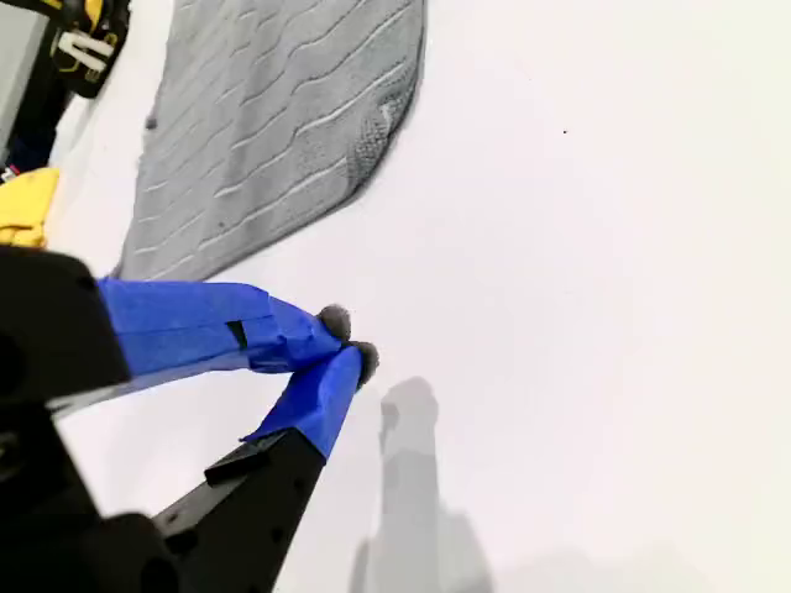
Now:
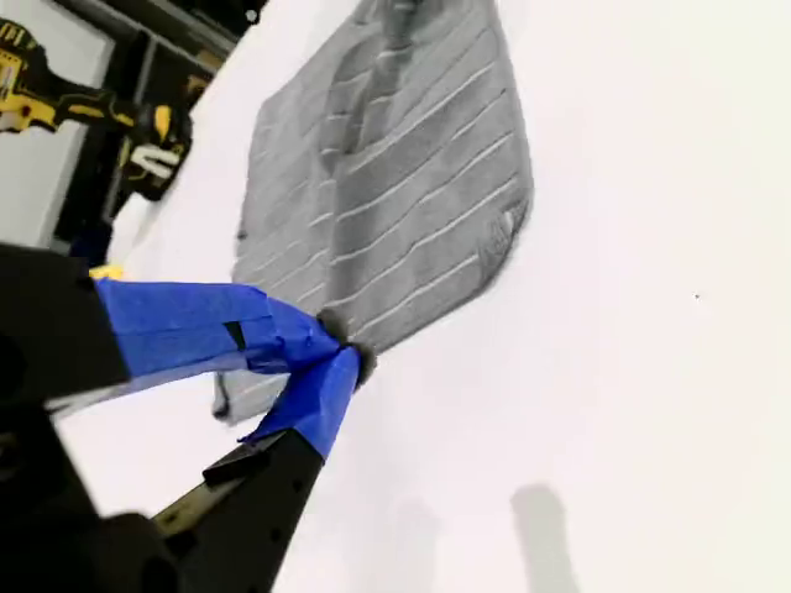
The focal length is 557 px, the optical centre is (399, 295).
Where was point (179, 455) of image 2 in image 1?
hidden
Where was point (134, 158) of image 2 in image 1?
[61, 46]
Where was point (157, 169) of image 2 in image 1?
[89, 61]
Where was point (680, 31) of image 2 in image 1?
out of view
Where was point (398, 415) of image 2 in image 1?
hidden
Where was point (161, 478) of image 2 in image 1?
hidden
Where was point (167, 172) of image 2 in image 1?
[101, 64]
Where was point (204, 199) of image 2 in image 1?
[132, 95]
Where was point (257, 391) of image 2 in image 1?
hidden
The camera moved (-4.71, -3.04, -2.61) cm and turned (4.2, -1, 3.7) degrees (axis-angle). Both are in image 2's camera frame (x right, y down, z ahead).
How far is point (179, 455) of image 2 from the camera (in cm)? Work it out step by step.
In image 1: hidden, so can't triangulate
Estimated depth ~ 39.1 cm
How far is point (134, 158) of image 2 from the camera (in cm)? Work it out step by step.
In image 1: (61, 46)
Lens distortion: small
With the camera's turn undone = (61, 46) rotated by (-4.2, 1, -3.7) degrees = (70, 117)
Parallax in x = 70 - 134 = -64 px
Pixels from centre = 70 - 399 = -329 px
Depth = (focal length * move right - pixels from centre * move ahead) / parallax = (557 * (-4.71) - (-329) * (-2.61)) / (-64) = (-2623.47 - 858.69) / (-64) = -3482.16 / (-64) = 54.4 cm
